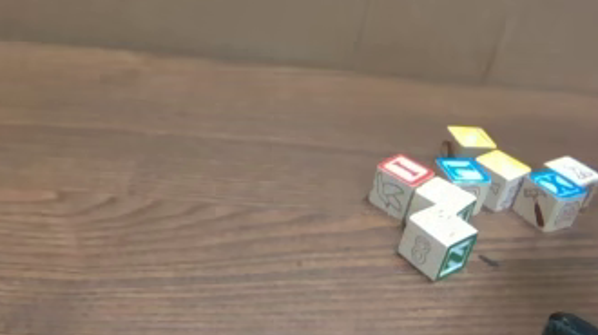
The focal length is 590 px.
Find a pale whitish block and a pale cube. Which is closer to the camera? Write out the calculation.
Pale whitish block: pixel (439, 238), depth: about 34.9 cm
Pale cube: pixel (548, 205), depth: about 40.8 cm
Comparison: 34.9 < 40.8
Answer: pale whitish block
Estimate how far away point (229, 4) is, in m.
0.603
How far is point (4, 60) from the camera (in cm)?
57.0
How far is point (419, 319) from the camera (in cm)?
33.1
